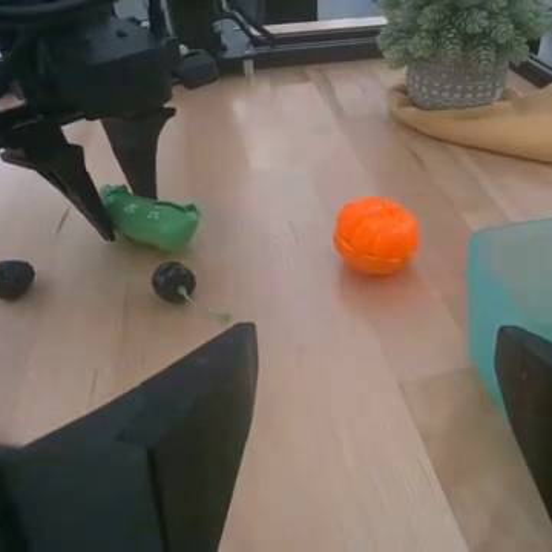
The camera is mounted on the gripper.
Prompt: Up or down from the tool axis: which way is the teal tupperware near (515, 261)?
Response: It's down in the gripper's frame.

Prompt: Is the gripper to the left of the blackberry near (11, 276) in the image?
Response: no

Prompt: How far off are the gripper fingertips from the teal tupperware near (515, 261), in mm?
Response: That's about 169 millimetres.

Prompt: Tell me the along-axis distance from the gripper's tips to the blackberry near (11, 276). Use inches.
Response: 7.1 inches forward.

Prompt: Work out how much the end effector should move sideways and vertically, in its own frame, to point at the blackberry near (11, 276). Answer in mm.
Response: You'd move 203 millimetres left and 52 millimetres down.

